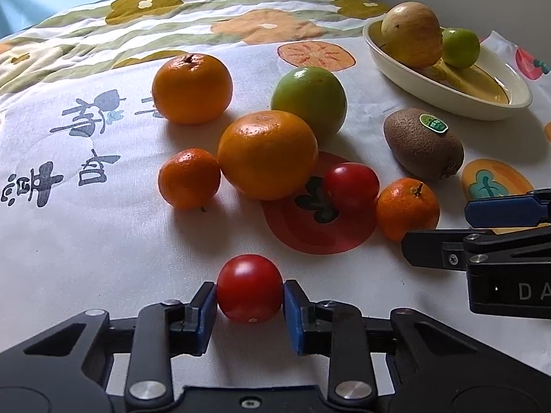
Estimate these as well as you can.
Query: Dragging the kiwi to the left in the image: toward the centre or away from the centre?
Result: Toward the centre.
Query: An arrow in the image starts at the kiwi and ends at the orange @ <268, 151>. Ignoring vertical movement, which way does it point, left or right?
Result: Left.
